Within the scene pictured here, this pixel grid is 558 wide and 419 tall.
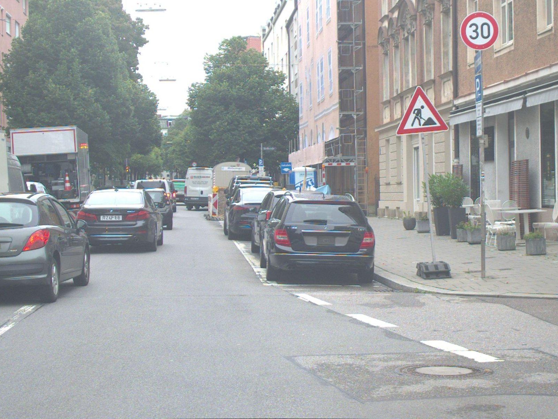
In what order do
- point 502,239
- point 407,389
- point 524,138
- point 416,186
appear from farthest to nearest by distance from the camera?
point 416,186 > point 524,138 > point 502,239 > point 407,389

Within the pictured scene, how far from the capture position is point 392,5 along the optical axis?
1969 inches

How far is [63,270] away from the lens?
1584 centimetres

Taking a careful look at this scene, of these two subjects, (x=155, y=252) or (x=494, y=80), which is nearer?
(x=155, y=252)

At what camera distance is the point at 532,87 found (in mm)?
29049

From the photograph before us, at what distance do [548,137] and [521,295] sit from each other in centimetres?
1242

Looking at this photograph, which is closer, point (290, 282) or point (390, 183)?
point (290, 282)

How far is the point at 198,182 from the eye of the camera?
73.8 metres

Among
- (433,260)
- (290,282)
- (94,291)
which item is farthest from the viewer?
(433,260)

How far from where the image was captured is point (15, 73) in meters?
64.2

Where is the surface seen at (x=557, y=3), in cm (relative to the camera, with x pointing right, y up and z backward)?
(639, 469, -2749)

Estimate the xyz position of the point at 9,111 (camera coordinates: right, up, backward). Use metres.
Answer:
(-15.61, 5.60, -68.95)

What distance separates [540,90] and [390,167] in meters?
26.9

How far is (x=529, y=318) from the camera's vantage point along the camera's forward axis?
544 inches

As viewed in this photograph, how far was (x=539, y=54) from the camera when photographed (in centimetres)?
2840

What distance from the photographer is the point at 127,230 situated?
86.7 ft

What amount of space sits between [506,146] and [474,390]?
23.4m

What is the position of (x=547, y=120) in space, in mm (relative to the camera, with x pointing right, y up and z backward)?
(6257, 2041, -27891)

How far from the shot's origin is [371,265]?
61.9ft

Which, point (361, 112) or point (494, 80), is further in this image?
point (361, 112)

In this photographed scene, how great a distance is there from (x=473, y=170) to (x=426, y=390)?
26.1 metres

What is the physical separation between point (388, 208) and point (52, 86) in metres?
21.3

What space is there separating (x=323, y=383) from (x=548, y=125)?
781 inches
